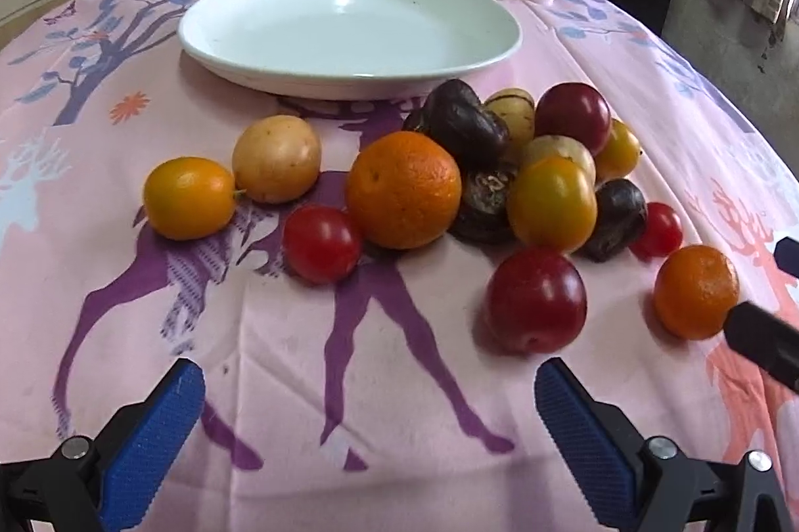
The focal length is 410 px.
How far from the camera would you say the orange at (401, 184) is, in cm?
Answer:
approx. 14.4 centimeters
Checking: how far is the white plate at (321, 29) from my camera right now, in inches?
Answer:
approx. 11.3 inches
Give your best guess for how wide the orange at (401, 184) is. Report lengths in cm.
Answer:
approx. 4.5 centimeters
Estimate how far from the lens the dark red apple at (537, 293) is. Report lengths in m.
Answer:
approx. 0.125 meters
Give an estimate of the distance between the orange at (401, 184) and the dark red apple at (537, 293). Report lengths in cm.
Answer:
approx. 6.1 centimeters
